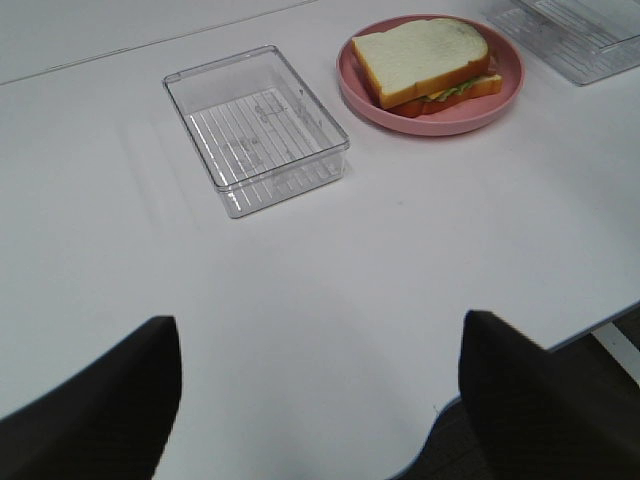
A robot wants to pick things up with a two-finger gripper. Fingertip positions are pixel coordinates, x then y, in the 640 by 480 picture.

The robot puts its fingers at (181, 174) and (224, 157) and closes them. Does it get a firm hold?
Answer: Yes

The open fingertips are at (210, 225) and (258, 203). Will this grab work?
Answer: No

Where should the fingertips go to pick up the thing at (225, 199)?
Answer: [[176, 168], [222, 149]]

